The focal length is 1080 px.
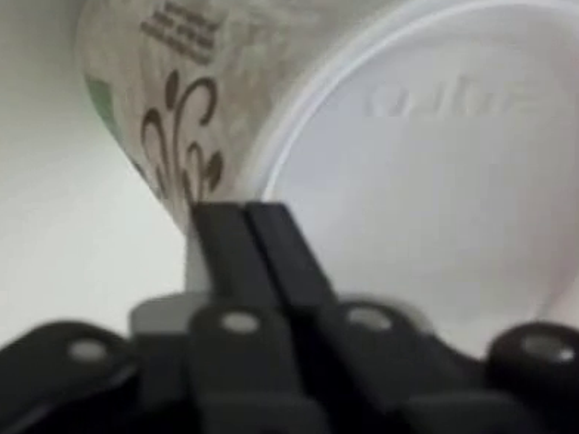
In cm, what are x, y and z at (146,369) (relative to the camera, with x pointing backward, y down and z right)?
(-12.6, 1.8, -1.6)

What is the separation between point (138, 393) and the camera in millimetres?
121

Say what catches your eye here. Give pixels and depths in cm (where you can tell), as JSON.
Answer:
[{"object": "cup lid", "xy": [460, 173]}, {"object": "paper cup", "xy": [223, 55], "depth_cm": 19.7}]

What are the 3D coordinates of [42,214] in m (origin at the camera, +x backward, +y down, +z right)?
(-0.289, 0.000, -0.066)

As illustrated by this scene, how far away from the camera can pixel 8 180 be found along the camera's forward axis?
0.914 ft

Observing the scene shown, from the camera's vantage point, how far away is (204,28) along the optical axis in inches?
8.22

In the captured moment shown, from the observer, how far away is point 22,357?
0.115 meters

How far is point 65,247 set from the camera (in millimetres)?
298

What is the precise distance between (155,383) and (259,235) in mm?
37

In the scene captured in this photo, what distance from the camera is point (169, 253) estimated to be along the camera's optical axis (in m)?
0.319

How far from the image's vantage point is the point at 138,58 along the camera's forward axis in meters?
0.231

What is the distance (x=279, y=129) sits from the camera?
0.176 metres
